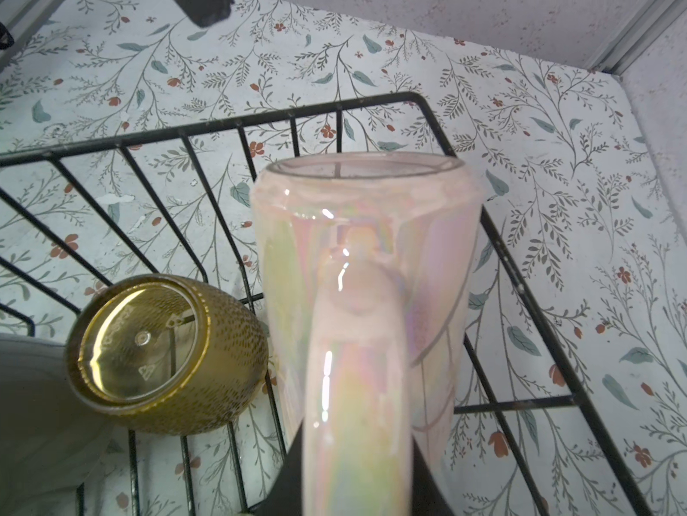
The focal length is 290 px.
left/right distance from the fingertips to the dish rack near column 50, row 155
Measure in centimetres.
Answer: left 12.3 cm
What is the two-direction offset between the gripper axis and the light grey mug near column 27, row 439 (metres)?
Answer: left 0.135 m, down 0.032 m
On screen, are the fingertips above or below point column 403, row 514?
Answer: above
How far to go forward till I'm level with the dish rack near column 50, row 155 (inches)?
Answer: 2.4 in
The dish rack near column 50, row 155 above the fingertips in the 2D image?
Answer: yes
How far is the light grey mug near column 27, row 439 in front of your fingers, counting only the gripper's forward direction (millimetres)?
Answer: 13 mm
